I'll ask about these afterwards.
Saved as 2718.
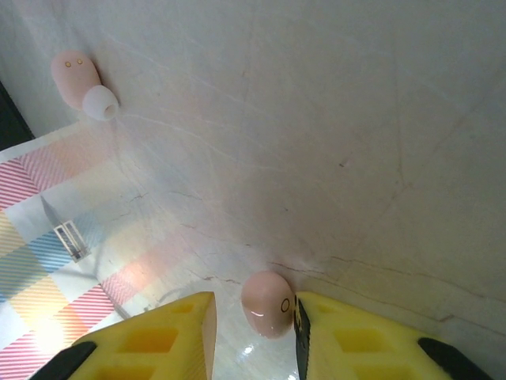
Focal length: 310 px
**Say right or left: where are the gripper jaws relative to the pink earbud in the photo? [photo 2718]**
right

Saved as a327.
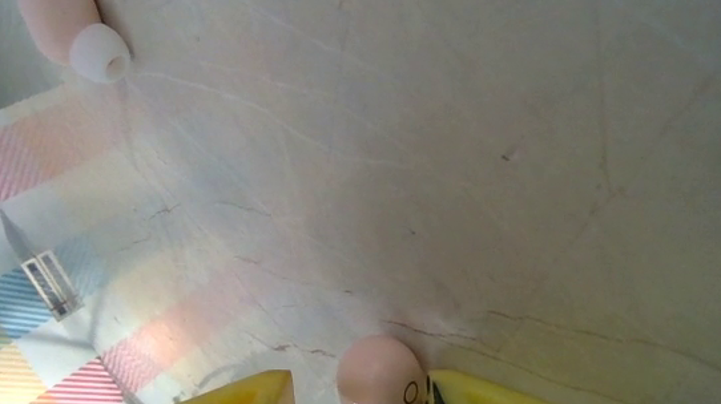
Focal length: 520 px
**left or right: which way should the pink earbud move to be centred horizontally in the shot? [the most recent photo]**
right

